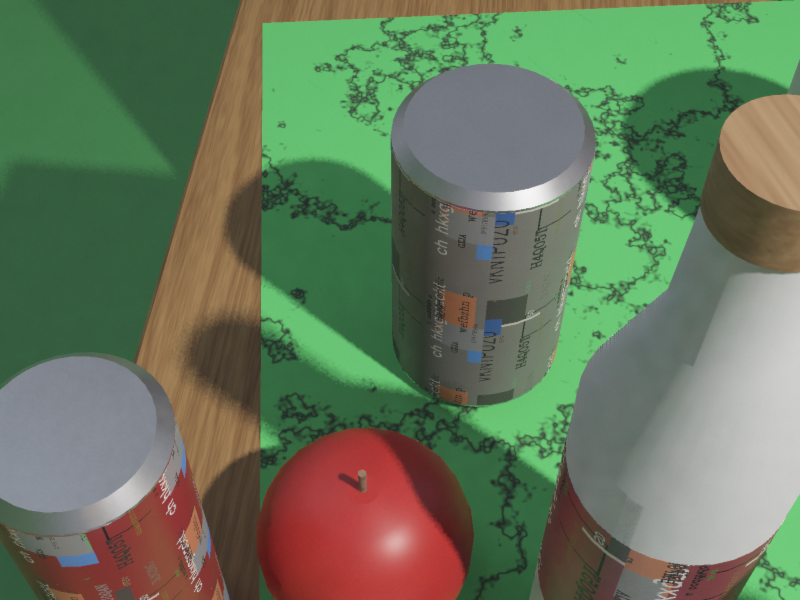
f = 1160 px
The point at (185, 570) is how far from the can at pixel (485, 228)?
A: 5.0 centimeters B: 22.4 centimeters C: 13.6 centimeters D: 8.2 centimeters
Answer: C
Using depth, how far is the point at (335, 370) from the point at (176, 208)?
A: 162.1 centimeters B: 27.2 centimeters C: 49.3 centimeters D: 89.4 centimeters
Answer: D
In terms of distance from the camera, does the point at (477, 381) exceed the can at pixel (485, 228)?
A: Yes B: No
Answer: A
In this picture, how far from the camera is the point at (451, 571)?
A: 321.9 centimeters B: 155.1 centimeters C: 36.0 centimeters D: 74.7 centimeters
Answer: C
